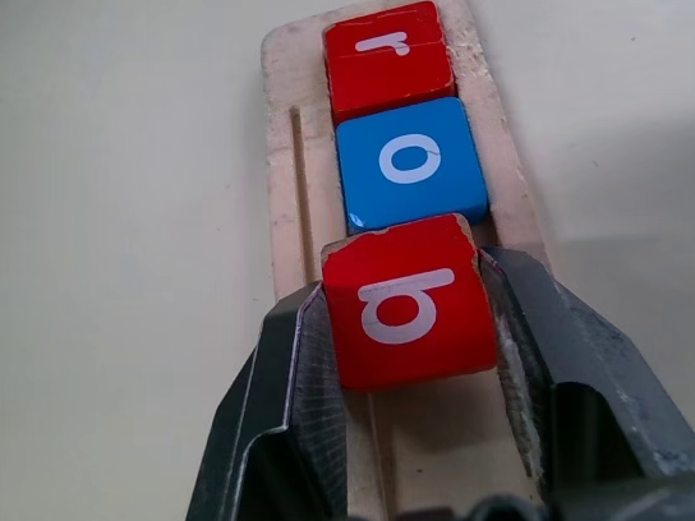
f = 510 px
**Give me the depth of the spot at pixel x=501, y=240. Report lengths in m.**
Approx. 0.105 metres

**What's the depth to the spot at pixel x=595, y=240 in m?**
Approx. 0.105 metres

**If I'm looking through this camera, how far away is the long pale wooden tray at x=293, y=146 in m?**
Approx. 0.123 metres

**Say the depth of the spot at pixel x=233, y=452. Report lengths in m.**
Approx. 0.061 metres

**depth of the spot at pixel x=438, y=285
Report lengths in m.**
Approx. 0.093 metres

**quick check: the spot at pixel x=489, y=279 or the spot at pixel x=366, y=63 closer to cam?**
The spot at pixel x=489, y=279

